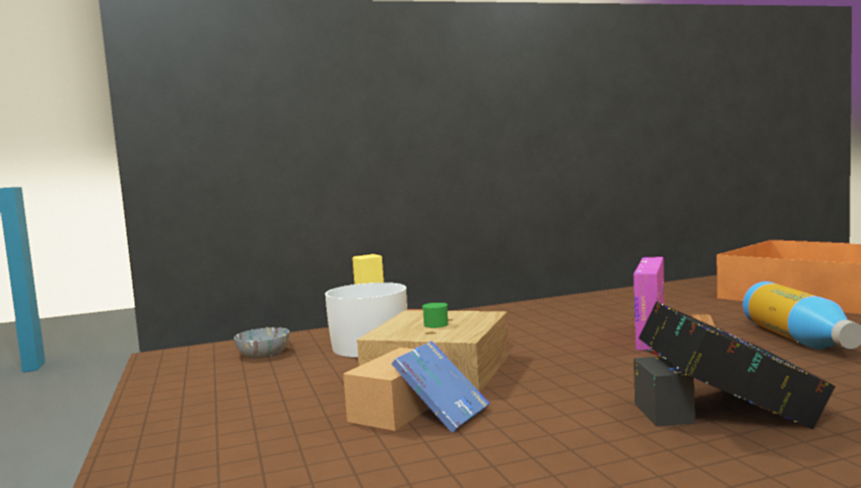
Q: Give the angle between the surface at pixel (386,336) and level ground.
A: 1°
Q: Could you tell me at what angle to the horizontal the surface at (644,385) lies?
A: 90°
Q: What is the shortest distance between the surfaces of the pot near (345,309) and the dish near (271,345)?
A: 58 mm
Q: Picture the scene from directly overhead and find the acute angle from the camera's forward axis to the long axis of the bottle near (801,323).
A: 3°
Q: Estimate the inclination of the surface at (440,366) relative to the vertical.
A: 47°
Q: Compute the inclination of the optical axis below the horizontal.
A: 7°
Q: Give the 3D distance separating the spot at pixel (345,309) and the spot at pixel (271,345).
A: 118 mm
